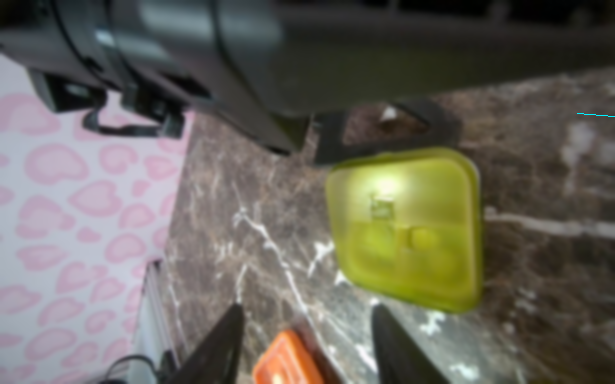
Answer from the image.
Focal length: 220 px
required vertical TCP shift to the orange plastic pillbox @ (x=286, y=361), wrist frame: 10 cm down
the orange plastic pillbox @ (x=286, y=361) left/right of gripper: left
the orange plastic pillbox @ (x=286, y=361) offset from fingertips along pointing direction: 3 cm
